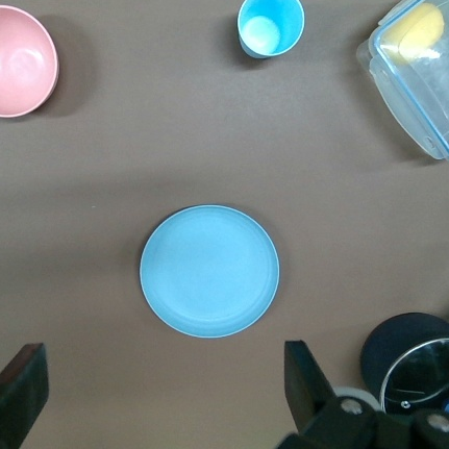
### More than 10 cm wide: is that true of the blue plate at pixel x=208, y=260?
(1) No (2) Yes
2

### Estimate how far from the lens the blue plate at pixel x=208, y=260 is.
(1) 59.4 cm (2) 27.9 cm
1

